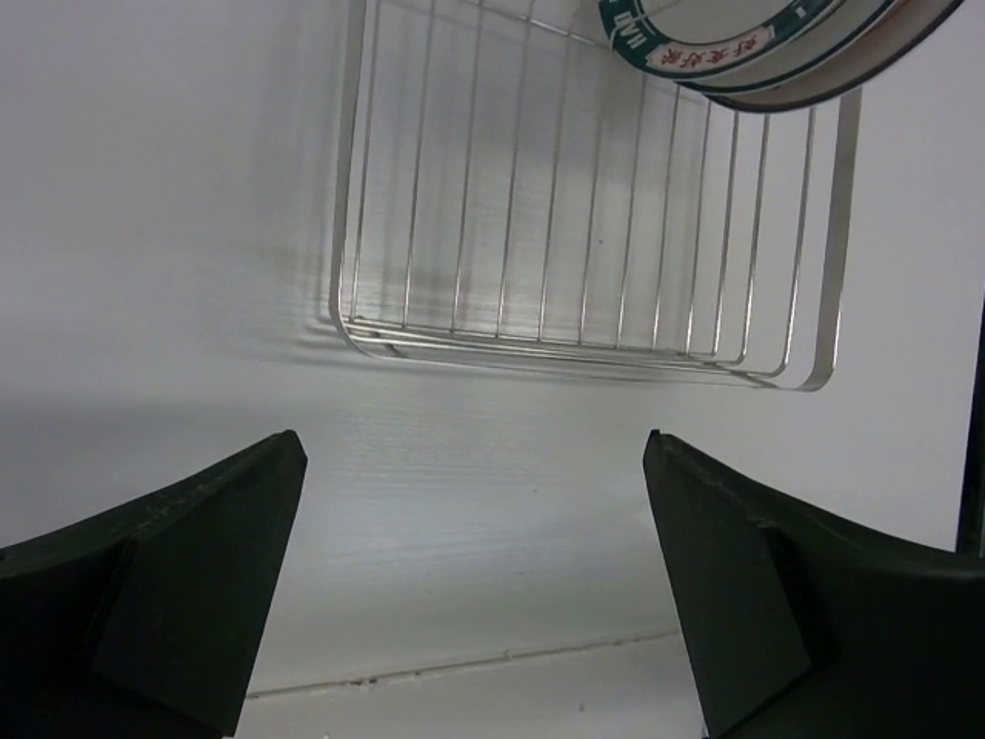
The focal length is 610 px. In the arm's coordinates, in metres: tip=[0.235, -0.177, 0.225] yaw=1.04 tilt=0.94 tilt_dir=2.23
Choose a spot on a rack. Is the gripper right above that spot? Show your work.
Rack: at (551, 208)
Where the gripper would land: (313, 394)
Gap right in the picture ≈ 0.155 m
Gap up in the picture ≈ 0.119 m
Picture right, in the arm's axes = (cos(yaw), sin(yaw)) = (cos(1.04), sin(1.04)) = (0.506, 0.862)
Picture up, in the arm's axes = (-sin(yaw), cos(yaw)) = (-0.862, 0.506)
Move = gap right · picture right + gap up · picture up = 0.155 · (0.506, 0.862) + 0.119 · (-0.862, 0.506) = (-0.024, 0.194) m
Target = tip + move = (0.235, -0.177) + (-0.024, 0.194) = (0.211, 0.017) m
Length of the move = √((-0.024)² + 0.194²) = 0.195 m
Lined up (within 0.02 m)? 0.195 ≥ 0.02, so no
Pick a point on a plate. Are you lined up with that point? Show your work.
Plate: at (682, 46)
Where the gripper would land: (313, 394)
Gap right in the picture ≈ 0.209 m
Gap up in the picture ≈ 0.209 m
Picture right, in the arm's axes = (cos(yaw), sin(yaw)) = (cos(1.04), sin(1.04)) = (0.506, 0.862)
Picture up, in the arm's axes = (-sin(yaw), cos(yaw)) = (-0.862, 0.506)
Move = gap right · picture right + gap up · picture up = 0.209 · (0.506, 0.862) + 0.209 · (-0.862, 0.506) = (-0.074, 0.286) m
Target = tip + move = (0.235, -0.177) + (-0.074, 0.286) = (0.161, 0.109) m
Length of the move = √((-0.074)² + 0.286²) = 0.295 m
Lined up (within 0.02 m)? 0.295 ≥ 0.02, so no
